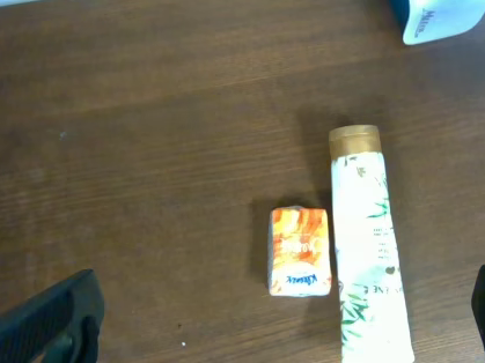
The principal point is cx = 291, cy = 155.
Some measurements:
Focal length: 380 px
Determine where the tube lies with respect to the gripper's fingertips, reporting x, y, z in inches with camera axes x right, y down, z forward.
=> (2.8, 4.3, 8.4)
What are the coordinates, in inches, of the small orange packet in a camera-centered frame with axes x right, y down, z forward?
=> (0.4, 4.3, 13.2)
